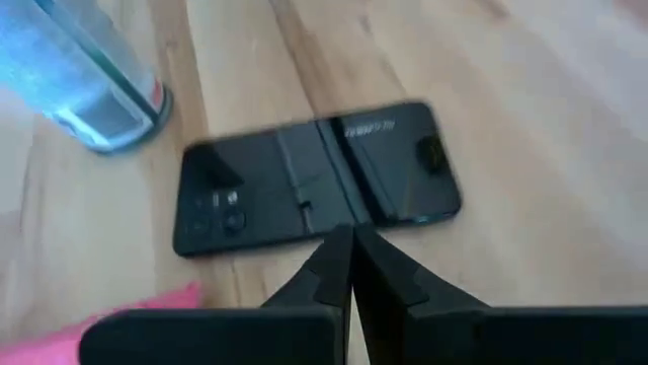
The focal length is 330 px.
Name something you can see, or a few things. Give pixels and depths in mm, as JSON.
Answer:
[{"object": "phone", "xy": [316, 174], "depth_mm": 179}]

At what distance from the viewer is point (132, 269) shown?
183mm

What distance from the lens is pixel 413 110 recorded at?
0.616ft

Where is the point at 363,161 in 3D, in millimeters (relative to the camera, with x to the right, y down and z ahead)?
(22, -12, 178)

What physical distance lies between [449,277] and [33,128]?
315mm

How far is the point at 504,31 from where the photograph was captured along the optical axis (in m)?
0.214

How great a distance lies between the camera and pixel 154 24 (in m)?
0.291

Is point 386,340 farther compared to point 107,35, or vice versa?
point 107,35

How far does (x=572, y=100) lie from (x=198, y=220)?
0.716 ft

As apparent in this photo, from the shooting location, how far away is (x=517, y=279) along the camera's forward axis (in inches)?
5.76

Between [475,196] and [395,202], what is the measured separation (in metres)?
0.042

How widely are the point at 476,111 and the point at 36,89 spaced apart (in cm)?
24.0

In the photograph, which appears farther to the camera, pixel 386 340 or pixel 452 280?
pixel 452 280

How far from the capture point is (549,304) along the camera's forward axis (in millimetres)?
140

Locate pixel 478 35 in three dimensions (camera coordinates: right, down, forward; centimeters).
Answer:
(10.4, -9.9, 21.7)

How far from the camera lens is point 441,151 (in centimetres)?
17.2

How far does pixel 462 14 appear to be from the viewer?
22.9 cm

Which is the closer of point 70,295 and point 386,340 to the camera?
point 386,340
